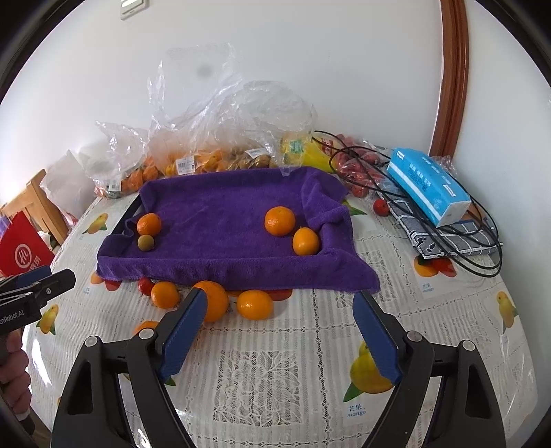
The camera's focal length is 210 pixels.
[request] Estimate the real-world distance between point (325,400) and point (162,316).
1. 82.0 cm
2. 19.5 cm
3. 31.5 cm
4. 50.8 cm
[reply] 2
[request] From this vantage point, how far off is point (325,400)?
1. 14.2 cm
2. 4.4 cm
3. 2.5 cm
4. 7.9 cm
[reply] 1
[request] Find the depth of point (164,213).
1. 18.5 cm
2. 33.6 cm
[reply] 2
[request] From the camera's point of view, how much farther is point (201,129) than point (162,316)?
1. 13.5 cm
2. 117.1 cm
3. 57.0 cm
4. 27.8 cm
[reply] 1
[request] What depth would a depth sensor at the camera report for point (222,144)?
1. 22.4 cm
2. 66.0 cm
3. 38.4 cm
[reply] 3
